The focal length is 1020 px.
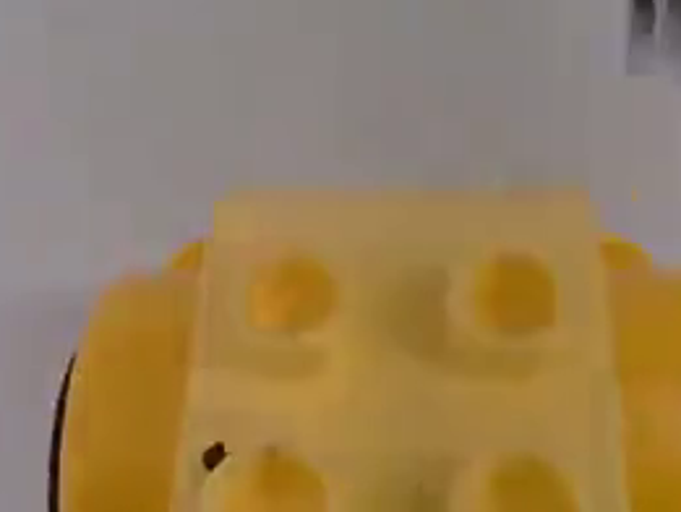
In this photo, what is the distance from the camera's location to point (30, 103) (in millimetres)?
149

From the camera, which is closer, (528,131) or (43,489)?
(43,489)

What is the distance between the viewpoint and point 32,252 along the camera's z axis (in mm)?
134

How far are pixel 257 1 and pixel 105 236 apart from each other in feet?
0.152

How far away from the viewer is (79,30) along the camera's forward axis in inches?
6.15

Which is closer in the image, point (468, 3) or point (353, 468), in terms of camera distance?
point (353, 468)

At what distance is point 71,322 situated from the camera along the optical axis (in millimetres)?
127

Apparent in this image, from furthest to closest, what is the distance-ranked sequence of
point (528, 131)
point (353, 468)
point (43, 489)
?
point (528, 131), point (43, 489), point (353, 468)

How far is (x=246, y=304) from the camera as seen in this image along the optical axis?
0.270ft

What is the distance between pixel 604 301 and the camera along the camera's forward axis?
82 mm

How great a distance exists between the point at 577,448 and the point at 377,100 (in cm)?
8.1

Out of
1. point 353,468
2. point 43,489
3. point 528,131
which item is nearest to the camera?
point 353,468

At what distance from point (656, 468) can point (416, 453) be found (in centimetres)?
2.2

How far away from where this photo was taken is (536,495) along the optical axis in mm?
73

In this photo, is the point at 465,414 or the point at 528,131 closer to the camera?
the point at 465,414

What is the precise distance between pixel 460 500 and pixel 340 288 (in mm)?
20

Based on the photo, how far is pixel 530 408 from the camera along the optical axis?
0.076 metres

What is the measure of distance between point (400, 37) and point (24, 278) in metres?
0.063

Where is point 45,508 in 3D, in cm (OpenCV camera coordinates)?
(-3.3, 2.8, 11.4)

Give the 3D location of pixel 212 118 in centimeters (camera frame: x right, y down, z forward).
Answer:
(-1.8, -1.9, 14.5)

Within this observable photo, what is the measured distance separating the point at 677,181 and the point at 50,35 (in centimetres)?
9.4

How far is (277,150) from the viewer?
141mm

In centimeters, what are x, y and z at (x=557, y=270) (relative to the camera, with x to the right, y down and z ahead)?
(1.8, 0.1, 8.3)
